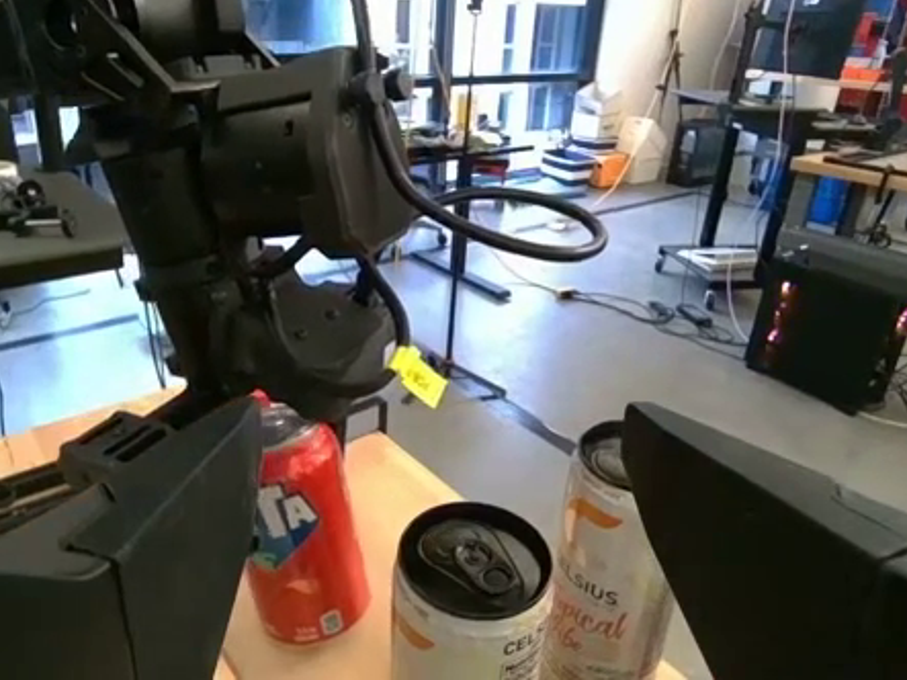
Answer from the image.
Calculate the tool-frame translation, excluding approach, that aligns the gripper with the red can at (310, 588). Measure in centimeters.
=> Go 6 centimeters to the left and 21 centimeters down.
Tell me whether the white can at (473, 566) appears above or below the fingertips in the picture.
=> The white can at (473, 566) appears below the fingertips in the picture.
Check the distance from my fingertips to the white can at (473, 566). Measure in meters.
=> Around 0.14 meters, I'd say.
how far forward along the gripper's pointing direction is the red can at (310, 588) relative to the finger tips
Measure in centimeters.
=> Estimated 18 centimeters.
